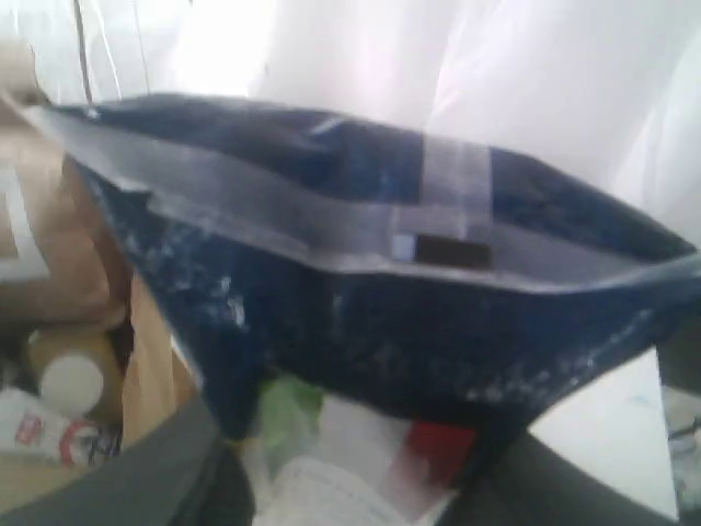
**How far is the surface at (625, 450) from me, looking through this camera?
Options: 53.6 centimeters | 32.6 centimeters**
53.6 centimeters

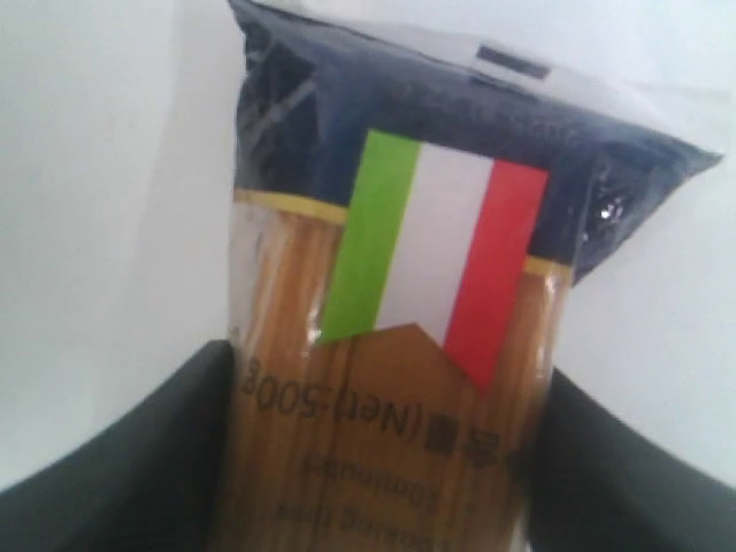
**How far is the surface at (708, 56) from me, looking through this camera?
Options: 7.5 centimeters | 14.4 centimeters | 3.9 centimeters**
14.4 centimeters

